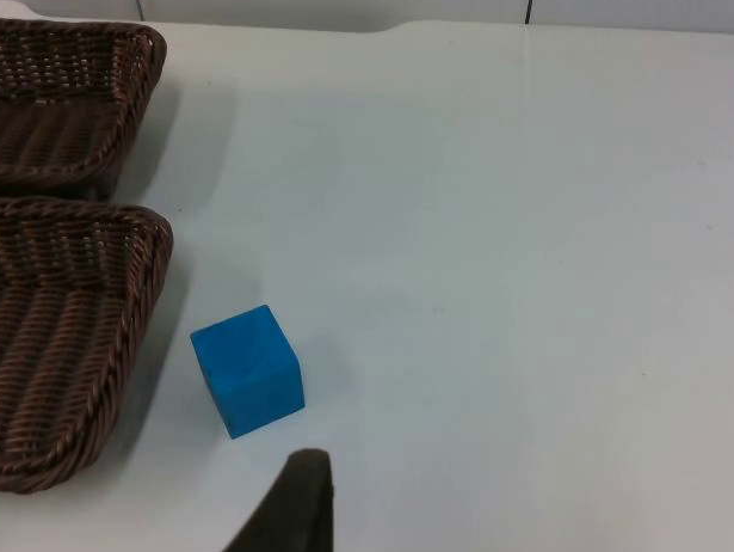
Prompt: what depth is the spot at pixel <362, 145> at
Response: The spot at pixel <362, 145> sits about 0.614 m away.

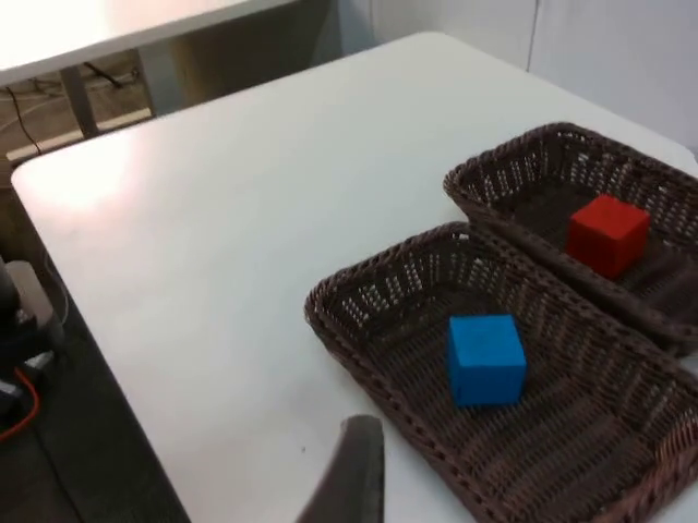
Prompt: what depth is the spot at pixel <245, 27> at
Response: The spot at pixel <245, 27> sits about 1.400 m away.

